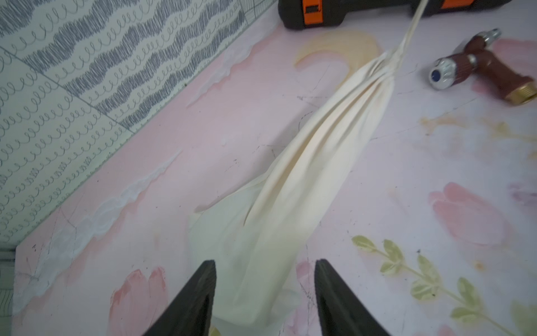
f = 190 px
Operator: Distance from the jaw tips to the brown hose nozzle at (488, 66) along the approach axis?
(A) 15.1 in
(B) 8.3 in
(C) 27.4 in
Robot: B
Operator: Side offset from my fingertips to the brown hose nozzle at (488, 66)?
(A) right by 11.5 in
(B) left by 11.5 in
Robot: A
